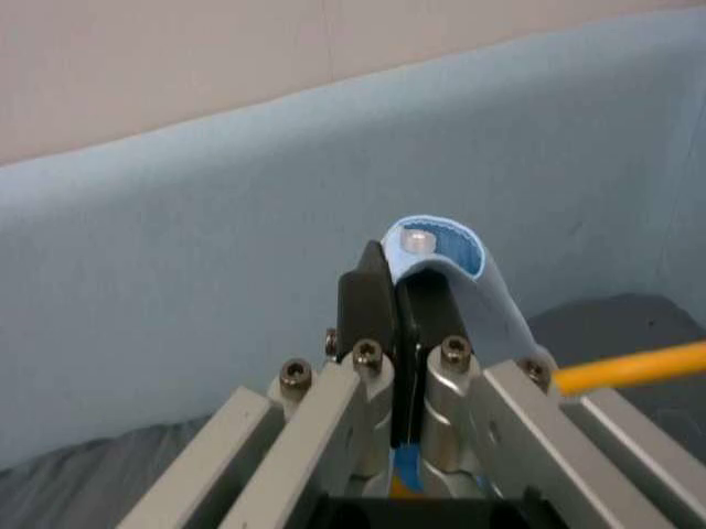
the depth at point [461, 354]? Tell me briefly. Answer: Somewhere near 9.1 centimetres.
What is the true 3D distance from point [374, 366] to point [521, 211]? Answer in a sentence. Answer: The distance is about 58.7 centimetres.
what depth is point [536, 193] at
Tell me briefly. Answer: Close to 59.5 centimetres.
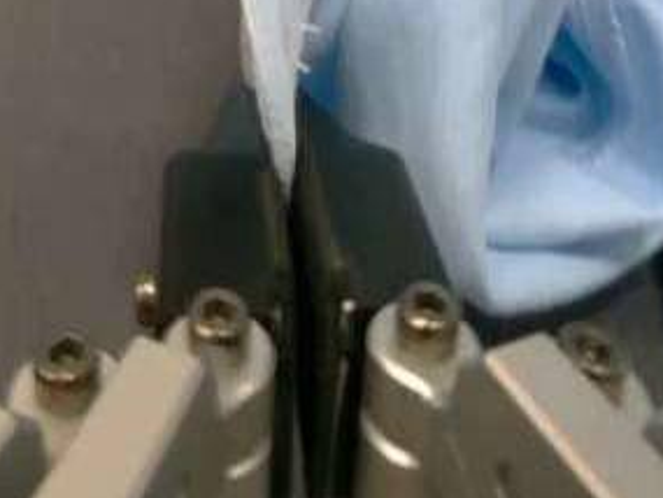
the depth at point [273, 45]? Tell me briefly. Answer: Somewhere near 11.6 centimetres.
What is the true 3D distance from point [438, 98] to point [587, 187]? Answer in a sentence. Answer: The distance is about 5.4 centimetres.
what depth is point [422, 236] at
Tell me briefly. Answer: Close to 11.1 centimetres.
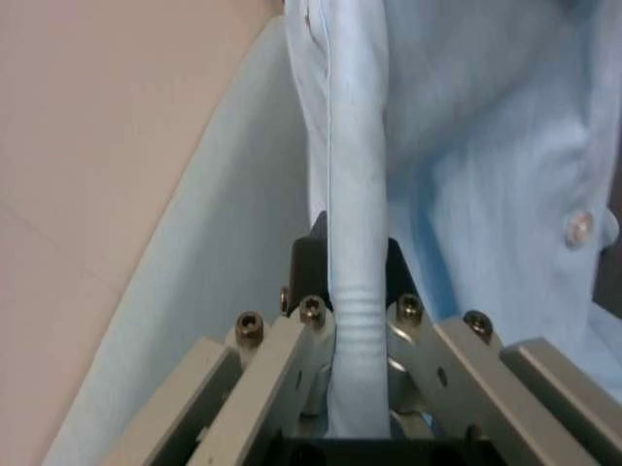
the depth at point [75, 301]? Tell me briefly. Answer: Somewhere near 47.6 centimetres.
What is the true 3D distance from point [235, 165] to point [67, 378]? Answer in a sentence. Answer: The distance is about 37.0 centimetres.
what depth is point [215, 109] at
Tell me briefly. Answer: Close to 71.9 centimetres.
